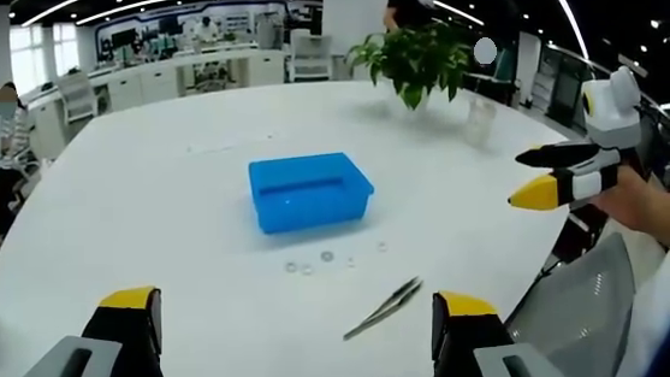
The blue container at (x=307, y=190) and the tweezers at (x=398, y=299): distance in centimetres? 23.3 cm.
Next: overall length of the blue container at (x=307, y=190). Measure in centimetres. 18.7 cm.
